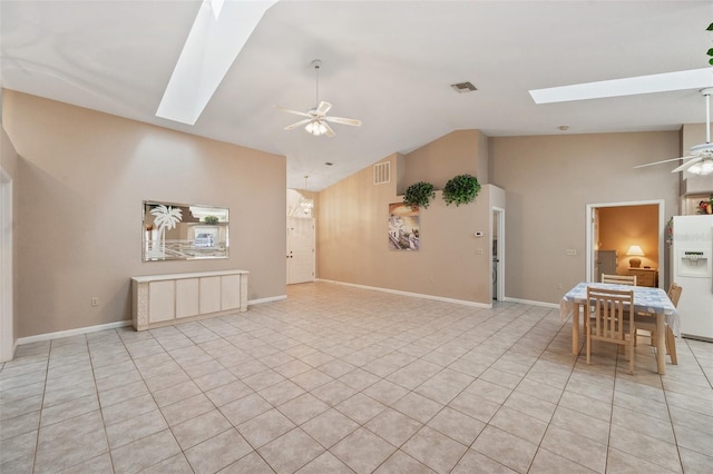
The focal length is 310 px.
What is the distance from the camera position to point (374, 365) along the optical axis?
138 inches

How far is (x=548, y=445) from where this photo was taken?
2162 millimetres

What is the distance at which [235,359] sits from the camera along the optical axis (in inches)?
144

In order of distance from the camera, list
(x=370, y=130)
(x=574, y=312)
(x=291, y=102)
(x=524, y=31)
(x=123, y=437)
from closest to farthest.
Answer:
(x=123, y=437)
(x=524, y=31)
(x=574, y=312)
(x=291, y=102)
(x=370, y=130)

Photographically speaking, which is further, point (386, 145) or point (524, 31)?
point (386, 145)

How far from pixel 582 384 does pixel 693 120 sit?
16.5 ft

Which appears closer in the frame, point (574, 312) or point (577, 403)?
point (577, 403)

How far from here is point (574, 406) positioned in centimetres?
267

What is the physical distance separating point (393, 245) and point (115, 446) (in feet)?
21.7

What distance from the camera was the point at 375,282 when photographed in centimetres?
852

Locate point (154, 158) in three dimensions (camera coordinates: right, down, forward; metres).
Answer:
(-3.48, -1.35, 5.30)

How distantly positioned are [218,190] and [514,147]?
646cm

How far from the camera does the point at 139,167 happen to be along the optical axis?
515 centimetres

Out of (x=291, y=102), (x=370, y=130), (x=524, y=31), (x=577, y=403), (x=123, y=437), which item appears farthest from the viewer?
(x=370, y=130)

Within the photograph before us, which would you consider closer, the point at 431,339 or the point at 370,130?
the point at 431,339

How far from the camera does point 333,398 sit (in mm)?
2783

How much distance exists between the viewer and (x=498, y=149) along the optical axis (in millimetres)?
7148

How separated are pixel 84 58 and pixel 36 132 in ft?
5.19

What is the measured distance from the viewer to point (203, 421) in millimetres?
2441

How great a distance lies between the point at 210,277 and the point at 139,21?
3792mm

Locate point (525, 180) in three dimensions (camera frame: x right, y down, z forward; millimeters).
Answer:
(3760, -1253, 6852)

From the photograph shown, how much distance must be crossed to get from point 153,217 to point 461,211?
19.8 feet

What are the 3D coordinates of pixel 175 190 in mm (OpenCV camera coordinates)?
(-3269, -835, 5555)
